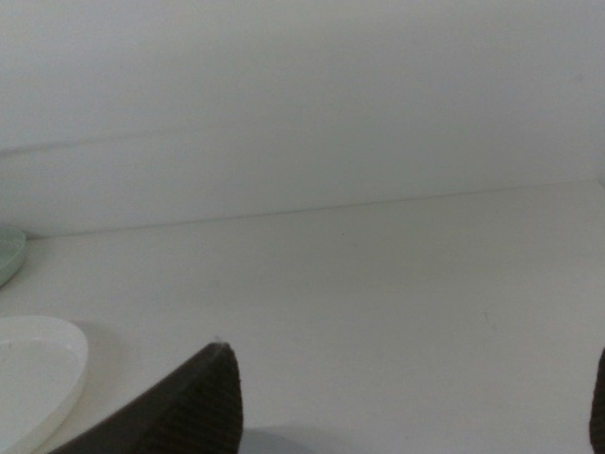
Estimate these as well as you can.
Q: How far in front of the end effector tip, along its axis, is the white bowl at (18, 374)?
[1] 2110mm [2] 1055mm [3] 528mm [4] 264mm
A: 4
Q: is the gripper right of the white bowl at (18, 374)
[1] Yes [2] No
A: 1
